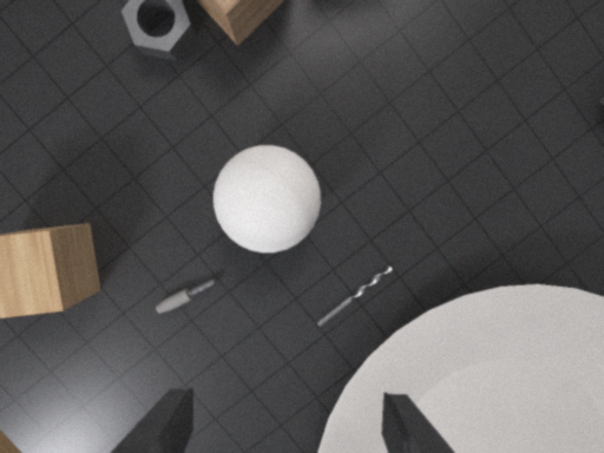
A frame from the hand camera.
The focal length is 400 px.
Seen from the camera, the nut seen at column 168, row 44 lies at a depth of 218mm.
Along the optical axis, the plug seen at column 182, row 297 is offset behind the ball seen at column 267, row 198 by 53mm.
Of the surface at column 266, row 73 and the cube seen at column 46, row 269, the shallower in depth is the cube seen at column 46, row 269.
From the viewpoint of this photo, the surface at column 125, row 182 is 241mm away.
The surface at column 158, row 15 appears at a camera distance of 233mm.
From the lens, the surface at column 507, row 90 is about 243mm away.
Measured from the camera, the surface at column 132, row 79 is 236mm away.
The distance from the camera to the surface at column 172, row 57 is 229mm.
